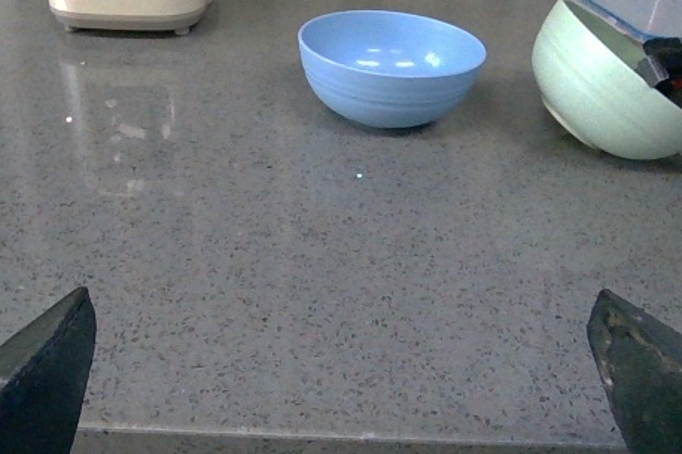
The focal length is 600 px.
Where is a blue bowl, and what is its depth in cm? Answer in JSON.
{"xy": [405, 57], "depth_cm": 48.2}
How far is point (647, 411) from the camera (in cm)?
8.6
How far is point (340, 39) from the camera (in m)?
0.47
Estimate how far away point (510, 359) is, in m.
0.25
